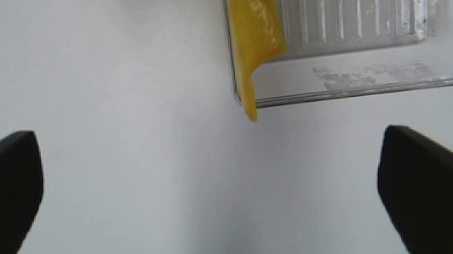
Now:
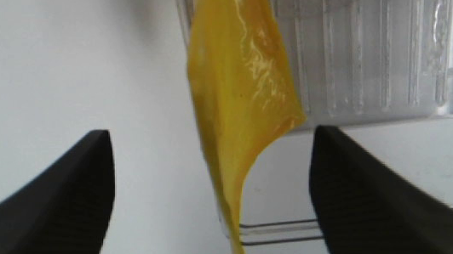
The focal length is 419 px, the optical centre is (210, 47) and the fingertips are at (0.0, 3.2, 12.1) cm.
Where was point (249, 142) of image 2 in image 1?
[252, 55]
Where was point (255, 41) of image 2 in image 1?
out of view
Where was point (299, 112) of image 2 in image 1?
[283, 42]
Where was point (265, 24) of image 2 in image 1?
out of view
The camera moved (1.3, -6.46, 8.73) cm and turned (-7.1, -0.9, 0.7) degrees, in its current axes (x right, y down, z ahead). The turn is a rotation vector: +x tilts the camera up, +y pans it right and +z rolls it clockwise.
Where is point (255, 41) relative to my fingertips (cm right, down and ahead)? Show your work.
Same point in image 1: out of view, so can't triangulate
Depth ~ 15.7 cm
Right of the camera = (x - centre x) * depth / focal length = (255 - 210) * 15.7 / 419 = 1.7 cm
Down from the camera = (y - centre y) * depth / focal length = (41 - 47) * 15.7 / 419 = -0.2 cm
From the fingertips = (right, down, depth) - fingertips = (1.7, -0.2, 15.7) - (0.0, 3.2, 12.1) = (1.7, -3.4, 3.6) cm
Between the fingers? no
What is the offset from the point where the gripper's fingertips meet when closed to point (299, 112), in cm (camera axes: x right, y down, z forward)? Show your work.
Same point in image 1: (283, 42)
Lens distortion: small
With the camera's turn undone = (283, 42) rotated by (7.1, 0.9, -0.7) degrees = (290, -11)
Shift in y = -11 - 112 = -123 px
Pixels from centre = -11 - 47 = -58 px
Depth = (focal length * move down - pixels from centre * move ahead) / shift = (419 * (-6.46) - (-58) * 8.73) / (-123) = (-2706.74 - (-506.34)) / (-123) = -2200.4 / (-123) = 17.9 cm
Right of the camera = (x - centre x) * depth / focal length = (299 - 210) * 17.9 / 419 = 3.8 cm
Down from the camera = (y - centre y) * depth / focal length = (112 - 47) * 17.9 / 419 = 2.8 cm
From the fingertips = (right, down, depth) - fingertips = (3.8, 2.8, 17.9) - (0.0, 3.2, 12.1) = (3.8, -0.4, 5.8) cm
Between the fingers? no
